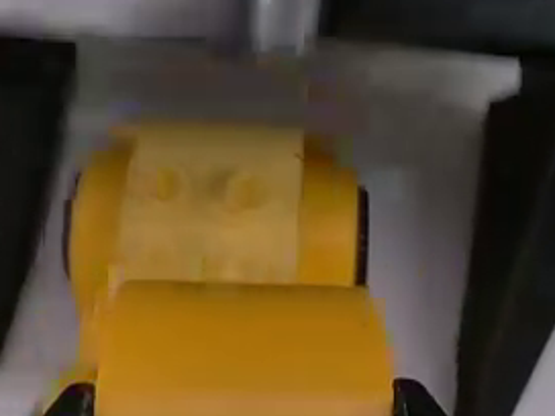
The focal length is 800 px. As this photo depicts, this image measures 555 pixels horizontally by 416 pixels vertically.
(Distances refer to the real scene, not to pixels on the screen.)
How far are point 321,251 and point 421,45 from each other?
0.044 m

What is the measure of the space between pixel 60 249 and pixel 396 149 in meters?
0.082

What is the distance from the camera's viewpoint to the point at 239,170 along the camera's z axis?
0.487 feet

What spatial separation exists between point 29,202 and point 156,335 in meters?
0.090

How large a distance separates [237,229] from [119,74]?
0.074m

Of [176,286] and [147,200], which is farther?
[147,200]

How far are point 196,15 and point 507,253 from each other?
0.257 ft

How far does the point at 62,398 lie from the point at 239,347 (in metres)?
0.020

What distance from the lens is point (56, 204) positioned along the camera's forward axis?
0.609ft

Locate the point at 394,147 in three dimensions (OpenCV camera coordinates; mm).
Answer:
(28, -15, 192)

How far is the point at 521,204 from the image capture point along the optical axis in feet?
0.491

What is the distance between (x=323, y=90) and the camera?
197mm

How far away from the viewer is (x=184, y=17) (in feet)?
0.320

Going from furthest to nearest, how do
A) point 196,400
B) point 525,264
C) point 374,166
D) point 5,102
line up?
point 374,166 → point 5,102 → point 525,264 → point 196,400

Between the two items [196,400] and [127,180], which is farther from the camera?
[127,180]

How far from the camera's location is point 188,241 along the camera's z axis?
14.3 centimetres

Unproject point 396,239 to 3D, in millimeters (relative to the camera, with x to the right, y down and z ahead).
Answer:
(27, 7, 185)

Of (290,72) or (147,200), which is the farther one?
(290,72)

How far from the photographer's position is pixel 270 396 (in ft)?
0.284

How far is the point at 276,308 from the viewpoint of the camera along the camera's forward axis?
0.099 m

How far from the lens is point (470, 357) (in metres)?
0.155

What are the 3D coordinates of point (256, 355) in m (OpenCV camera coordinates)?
(-0.003, 0.016, 0.091)

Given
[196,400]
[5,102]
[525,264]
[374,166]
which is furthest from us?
[374,166]
